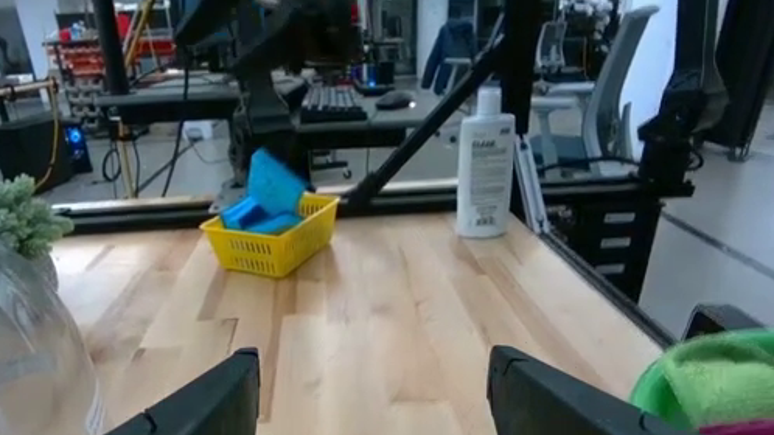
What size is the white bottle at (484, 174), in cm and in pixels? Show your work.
Real size ≈ 18.4 cm
Opposite edges: (481, 236), (490, 87)
Size in the image = √((490 − 481)² + (236 − 87)²) = 149 px
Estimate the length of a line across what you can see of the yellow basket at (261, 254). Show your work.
Real size ≈ 15.5 cm
Opposite edges: (216, 256), (333, 225)
Size in the image = √((333 − 216)² + (256 − 225)²) = 121 px
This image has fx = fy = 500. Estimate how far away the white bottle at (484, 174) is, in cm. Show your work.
Depth = focal length × real size ÷ size in the image = 500 × 18.4 ÷ 149 = 61.7 cm
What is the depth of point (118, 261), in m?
0.66
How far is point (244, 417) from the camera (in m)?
0.09
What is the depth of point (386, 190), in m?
0.80
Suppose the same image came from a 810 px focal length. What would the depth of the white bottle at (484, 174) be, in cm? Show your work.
Depth = focal length × real size ÷ size in the image = 810 × 18.4 ÷ 149 = 100.0 cm
